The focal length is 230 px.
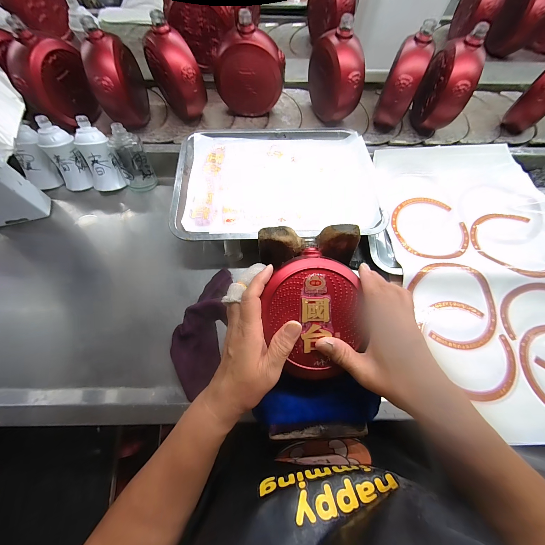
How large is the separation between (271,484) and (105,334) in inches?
23.54

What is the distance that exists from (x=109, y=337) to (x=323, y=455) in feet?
1.99

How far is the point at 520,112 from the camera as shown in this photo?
0.48 metres

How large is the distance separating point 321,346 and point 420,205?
0.38 metres

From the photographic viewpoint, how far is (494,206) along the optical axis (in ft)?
1.53

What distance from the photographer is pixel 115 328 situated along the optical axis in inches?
25.45

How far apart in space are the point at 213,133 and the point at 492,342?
0.61 m

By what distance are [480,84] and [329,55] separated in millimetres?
510

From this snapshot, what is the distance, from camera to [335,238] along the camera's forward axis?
0.923ft

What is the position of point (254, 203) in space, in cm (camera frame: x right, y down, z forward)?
(-3.2, -12.2, 41.0)

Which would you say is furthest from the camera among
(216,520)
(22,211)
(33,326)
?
(33,326)

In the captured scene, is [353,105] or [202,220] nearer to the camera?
[202,220]

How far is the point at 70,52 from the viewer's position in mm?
438

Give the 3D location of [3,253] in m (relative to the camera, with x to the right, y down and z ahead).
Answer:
(-0.521, -0.036, 0.453)

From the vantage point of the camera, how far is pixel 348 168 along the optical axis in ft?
1.41

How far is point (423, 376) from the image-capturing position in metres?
0.21

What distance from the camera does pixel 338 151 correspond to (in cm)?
44.9

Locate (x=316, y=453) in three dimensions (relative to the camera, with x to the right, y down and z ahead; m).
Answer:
(0.059, 0.247, 0.318)

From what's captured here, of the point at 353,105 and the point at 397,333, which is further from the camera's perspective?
the point at 353,105

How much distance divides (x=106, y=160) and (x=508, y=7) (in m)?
1.03

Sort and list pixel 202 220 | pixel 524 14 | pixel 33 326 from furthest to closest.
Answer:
pixel 524 14, pixel 33 326, pixel 202 220

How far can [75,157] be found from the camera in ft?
1.46

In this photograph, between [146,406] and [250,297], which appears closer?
[250,297]
